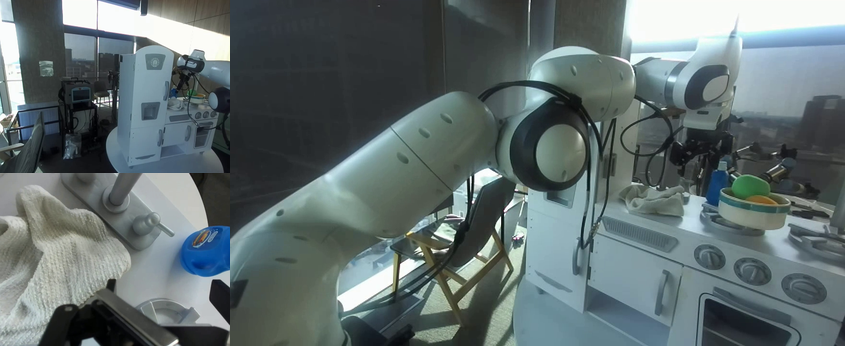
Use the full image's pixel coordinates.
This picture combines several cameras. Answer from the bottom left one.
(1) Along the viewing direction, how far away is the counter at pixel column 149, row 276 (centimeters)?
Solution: approximately 26.4 cm
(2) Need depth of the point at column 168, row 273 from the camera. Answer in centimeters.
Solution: approximately 26.9 cm
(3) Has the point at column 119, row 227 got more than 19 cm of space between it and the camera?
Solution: yes
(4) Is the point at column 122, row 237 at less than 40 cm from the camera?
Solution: yes
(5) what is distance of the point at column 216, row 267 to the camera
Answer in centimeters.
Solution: approximately 19.5 cm
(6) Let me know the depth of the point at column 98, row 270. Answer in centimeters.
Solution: approximately 20.5 cm
